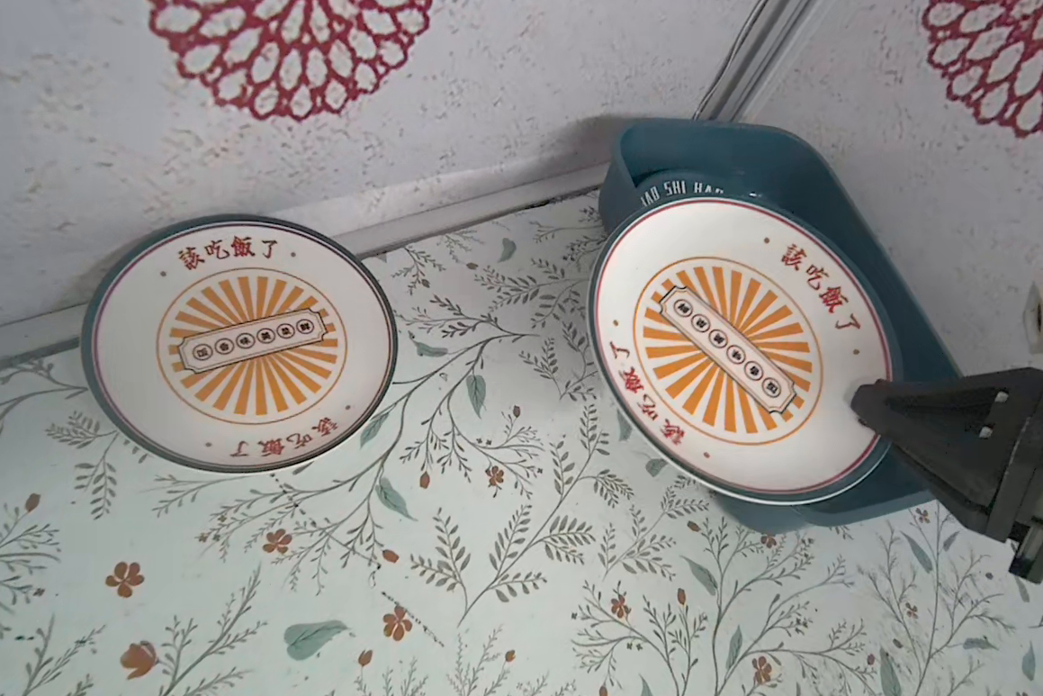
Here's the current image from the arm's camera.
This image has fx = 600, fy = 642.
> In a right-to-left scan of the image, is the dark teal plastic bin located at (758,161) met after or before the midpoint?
Before.
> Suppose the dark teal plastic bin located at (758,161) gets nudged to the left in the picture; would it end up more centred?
Yes.
